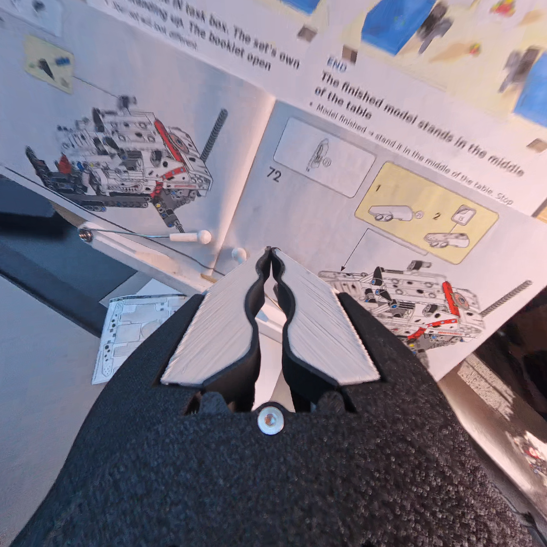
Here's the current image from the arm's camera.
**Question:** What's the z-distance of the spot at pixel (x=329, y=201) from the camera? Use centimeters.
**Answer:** roughly 14.2 centimeters

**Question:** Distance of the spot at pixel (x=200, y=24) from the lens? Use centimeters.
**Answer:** roughly 12.7 centimeters

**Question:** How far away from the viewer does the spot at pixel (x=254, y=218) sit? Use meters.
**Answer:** roughly 0.156 meters

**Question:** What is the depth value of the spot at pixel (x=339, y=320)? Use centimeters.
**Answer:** roughly 8.3 centimeters

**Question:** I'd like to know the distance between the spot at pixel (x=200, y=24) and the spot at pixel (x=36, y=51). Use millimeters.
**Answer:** roughly 111 millimeters

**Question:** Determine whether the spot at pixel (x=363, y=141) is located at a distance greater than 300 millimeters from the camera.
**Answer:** no

